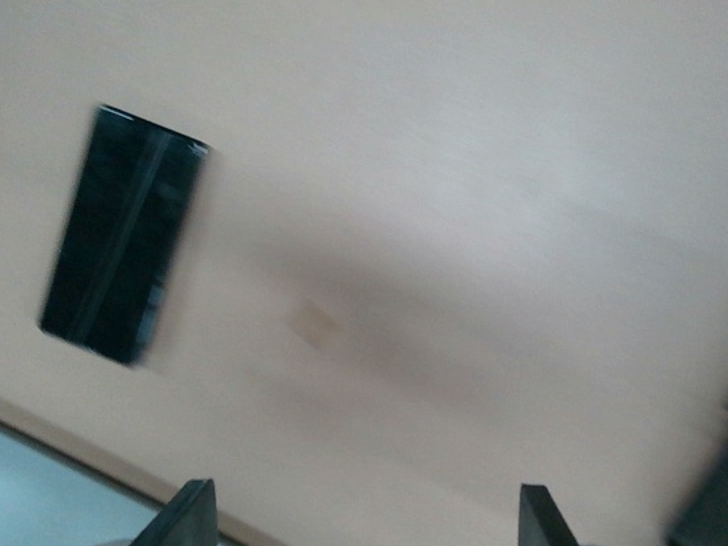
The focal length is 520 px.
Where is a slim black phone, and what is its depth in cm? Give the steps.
Pixel: (143, 165)
Endpoints: (85, 347), (154, 124)
Size in pixels = sqrt((154 - 85)^2 + (347 - 124)^2) = 233 px
True size: about 15.9 cm
Distance from the camera = focal length * true size / size in pixels = 520 * 15.9 / 233 = 35.5 cm
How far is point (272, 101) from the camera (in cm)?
32.0
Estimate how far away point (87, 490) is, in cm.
37.2
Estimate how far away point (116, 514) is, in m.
0.375
